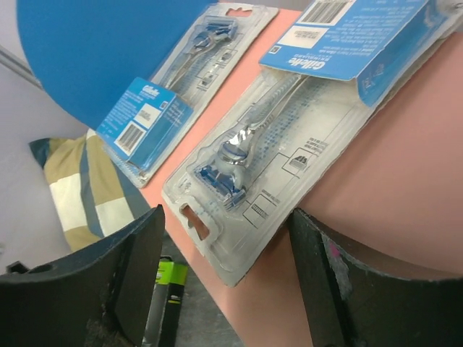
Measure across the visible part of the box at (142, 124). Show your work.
Real size ≈ 7.0 cm
Edge pixels: (118, 157), (168, 90)
Size in the image = √((168 - 118)² + (157 - 90)²) = 84 px
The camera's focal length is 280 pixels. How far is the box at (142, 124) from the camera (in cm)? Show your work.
Distance = focal length × real size / size in the image = 280 × 7.0 / 84 = 23.3 cm
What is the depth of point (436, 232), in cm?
12.2
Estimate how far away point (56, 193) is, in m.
0.78
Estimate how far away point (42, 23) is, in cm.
23.7
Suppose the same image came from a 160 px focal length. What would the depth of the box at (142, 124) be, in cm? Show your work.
Distance = focal length × real size / size in the image = 160 × 7.0 / 84 = 13.3 cm
